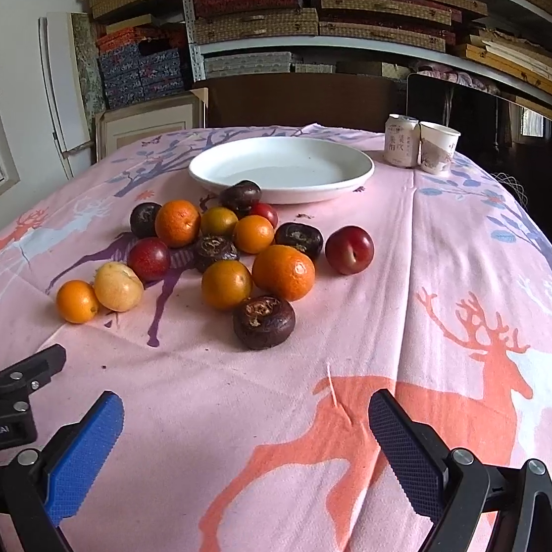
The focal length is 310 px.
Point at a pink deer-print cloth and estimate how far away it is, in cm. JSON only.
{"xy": [246, 489], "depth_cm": 12.8}
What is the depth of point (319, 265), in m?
0.260
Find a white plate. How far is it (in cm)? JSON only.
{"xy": [293, 169], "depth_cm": 42.2}
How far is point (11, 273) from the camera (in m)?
0.306
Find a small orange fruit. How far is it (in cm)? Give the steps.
Location: (282, 270)
Edge pixels: (255, 258), (313, 284)
Span in the image = √((313 − 255)² + (284 − 258)²) = 64 px
Actual span ≈ 4.5 cm
Depth = focal length × actual span ÷ span in the image = 310 × 4.5 ÷ 64 = 21.8 cm
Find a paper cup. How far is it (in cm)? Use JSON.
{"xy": [439, 140], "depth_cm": 36.5}
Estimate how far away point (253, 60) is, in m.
1.012
